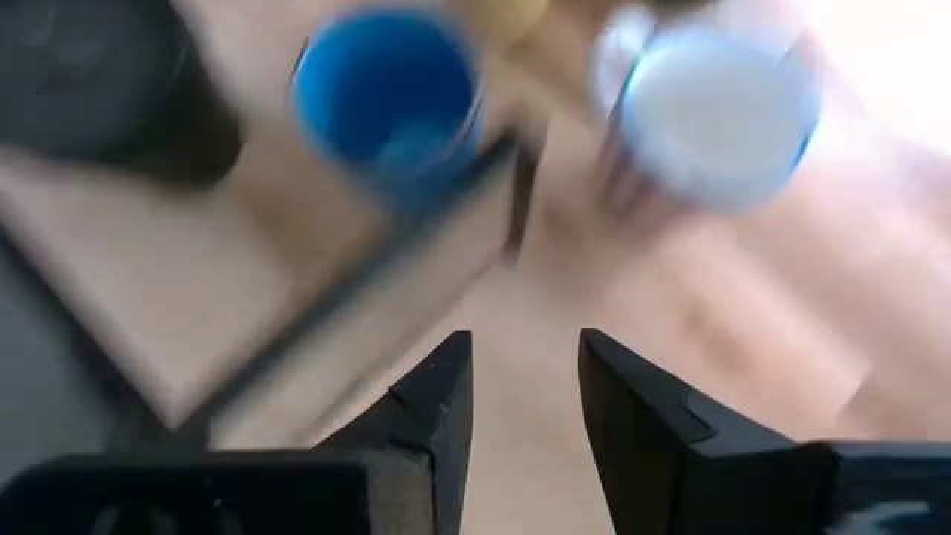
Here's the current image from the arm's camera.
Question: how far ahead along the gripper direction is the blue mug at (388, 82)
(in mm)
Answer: 205mm.

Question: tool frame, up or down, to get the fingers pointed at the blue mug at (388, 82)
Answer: Up.

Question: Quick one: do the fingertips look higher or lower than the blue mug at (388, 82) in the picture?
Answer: Lower.

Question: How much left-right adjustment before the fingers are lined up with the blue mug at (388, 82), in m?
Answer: 0.067m to the left.

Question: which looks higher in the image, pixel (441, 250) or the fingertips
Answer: Pixel (441, 250).

